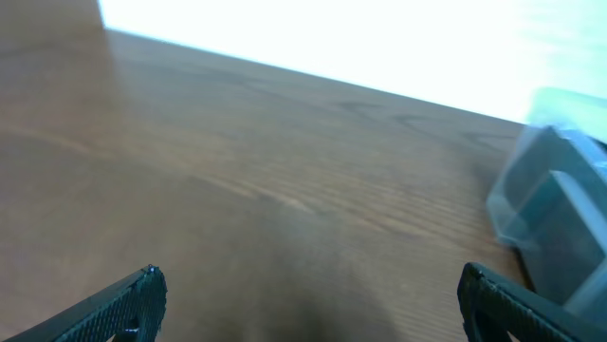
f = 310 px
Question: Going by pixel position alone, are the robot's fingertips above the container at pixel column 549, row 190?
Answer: no

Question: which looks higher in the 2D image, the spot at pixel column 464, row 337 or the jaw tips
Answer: the jaw tips

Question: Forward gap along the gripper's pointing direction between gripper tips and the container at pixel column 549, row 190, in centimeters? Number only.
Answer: 15

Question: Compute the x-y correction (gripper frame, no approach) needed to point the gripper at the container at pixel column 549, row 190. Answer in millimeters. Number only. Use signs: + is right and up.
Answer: [201, -52]

